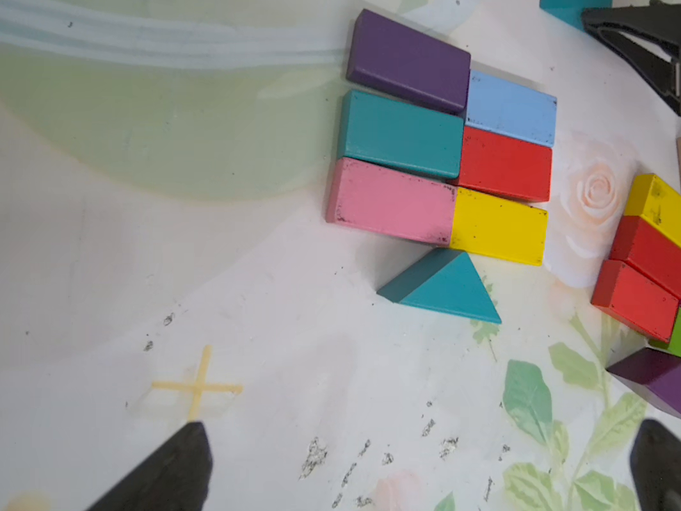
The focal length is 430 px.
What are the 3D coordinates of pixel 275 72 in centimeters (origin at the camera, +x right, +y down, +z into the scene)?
(-2.8, -7.8, 19.8)

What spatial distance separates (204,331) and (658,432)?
167mm

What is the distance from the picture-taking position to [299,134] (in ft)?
0.664

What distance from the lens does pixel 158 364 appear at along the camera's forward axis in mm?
194

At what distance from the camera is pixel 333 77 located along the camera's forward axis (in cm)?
20.5

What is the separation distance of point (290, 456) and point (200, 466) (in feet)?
0.370

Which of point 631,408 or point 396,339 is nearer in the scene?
point 396,339

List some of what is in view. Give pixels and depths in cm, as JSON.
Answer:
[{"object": "teal triangle", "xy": [448, 289], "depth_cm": 19.4}, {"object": "purple triangle", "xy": [660, 380], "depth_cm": 23.4}]

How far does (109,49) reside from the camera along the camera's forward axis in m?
0.183

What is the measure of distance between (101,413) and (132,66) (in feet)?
0.413

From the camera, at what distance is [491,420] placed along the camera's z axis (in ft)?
0.776

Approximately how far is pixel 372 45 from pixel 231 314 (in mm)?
128

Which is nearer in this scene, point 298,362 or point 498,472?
point 298,362

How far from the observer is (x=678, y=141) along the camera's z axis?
0.883 feet

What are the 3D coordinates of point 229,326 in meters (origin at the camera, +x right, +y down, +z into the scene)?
(-0.044, 0.027, 0.200)

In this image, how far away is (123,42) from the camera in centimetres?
18.4

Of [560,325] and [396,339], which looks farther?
[560,325]

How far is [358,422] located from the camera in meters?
0.217
